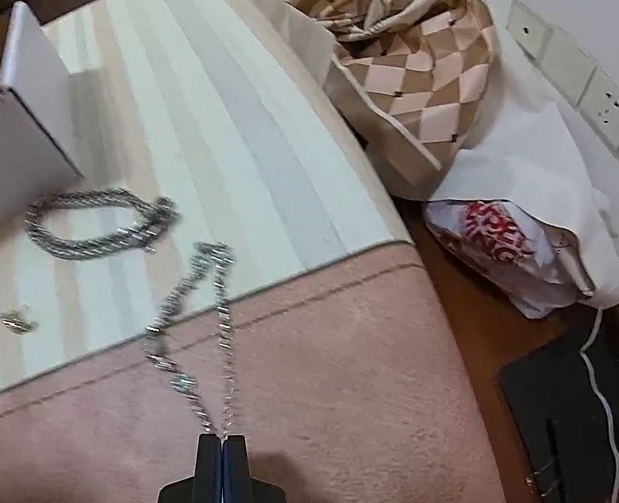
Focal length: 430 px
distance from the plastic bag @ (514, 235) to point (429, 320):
39 centimeters.
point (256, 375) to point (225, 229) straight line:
6 centimeters.
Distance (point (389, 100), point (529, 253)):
28 centimeters.
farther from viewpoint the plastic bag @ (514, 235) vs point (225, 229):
The plastic bag @ (514, 235).
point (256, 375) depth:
14 centimeters.
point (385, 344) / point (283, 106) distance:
13 centimeters.
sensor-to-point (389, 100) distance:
59 centimeters.
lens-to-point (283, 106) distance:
21 centimeters.
